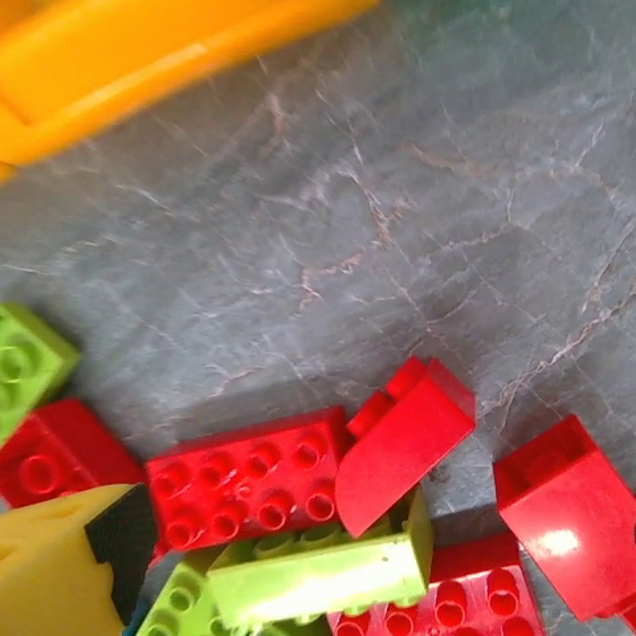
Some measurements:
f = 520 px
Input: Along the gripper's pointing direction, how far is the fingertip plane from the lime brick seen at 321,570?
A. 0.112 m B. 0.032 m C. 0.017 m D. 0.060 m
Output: B. 0.032 m
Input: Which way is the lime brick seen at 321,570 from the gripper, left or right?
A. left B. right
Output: A. left
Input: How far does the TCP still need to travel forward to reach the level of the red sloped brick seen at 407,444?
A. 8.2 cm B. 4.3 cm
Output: B. 4.3 cm
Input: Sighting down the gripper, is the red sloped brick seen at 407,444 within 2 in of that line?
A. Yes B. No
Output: A. Yes
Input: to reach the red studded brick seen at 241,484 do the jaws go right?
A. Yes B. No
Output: B. No
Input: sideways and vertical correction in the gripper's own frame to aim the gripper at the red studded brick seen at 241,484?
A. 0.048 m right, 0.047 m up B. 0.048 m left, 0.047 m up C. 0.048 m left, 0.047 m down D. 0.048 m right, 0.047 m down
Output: C. 0.048 m left, 0.047 m down
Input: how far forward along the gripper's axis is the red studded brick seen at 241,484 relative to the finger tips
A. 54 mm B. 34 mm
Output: A. 54 mm
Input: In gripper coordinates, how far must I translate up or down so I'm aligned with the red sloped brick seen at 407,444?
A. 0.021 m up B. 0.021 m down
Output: B. 0.021 m down
